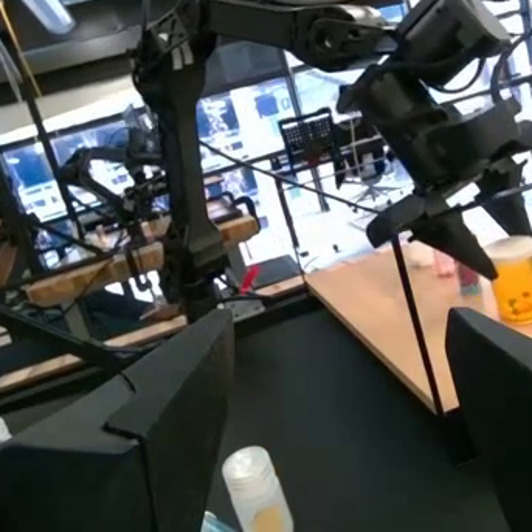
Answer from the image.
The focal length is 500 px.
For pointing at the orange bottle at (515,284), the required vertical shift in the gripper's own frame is down.
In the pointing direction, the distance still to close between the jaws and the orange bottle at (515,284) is 0.29 metres.
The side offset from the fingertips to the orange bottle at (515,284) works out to 0.17 metres to the right.
